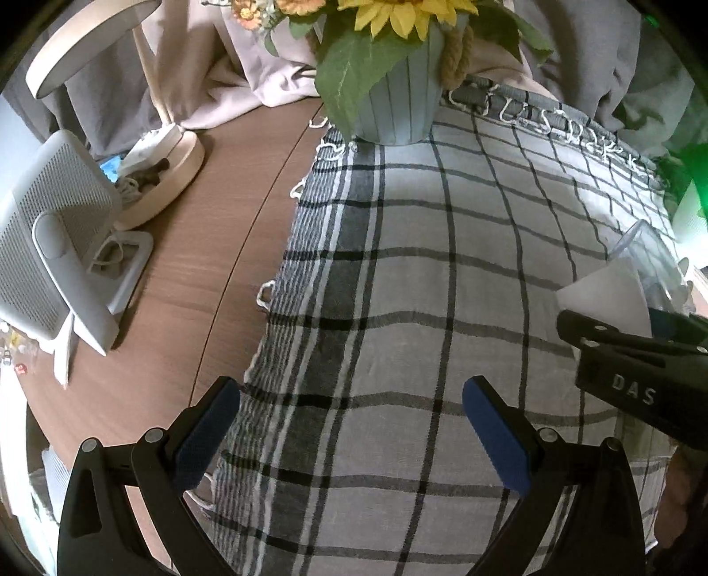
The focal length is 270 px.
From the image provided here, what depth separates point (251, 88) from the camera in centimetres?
32.1

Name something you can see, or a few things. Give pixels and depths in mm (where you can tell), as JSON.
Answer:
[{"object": "white stand", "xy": [57, 262]}, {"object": "blue flower pot", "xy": [394, 102], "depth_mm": 207}, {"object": "wooden table", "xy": [190, 288], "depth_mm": 215}, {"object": "white cup", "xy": [606, 297]}, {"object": "cloth", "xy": [443, 266], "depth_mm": 192}]

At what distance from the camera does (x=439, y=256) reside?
0.643ft

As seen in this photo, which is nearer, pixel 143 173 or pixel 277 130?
pixel 143 173

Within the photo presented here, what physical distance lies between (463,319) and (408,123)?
8.09 inches

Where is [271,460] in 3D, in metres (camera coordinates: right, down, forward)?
(-0.051, 0.103, 0.148)

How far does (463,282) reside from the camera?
186 millimetres

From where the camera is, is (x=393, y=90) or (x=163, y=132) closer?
(x=393, y=90)

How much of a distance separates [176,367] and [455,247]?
245 mm

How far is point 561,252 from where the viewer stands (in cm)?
19.1

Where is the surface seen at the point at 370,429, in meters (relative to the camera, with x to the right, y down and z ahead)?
(0.012, 0.078, 0.153)

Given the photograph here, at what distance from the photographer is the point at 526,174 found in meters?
0.233

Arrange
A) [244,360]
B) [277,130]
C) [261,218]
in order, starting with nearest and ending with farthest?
[244,360] → [261,218] → [277,130]

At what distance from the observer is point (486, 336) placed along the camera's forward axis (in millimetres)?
168

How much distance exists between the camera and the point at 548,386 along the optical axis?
5.86 inches

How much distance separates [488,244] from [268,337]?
7.27 inches

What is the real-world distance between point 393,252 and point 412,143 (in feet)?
0.513

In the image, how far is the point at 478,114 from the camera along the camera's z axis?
28.9 cm
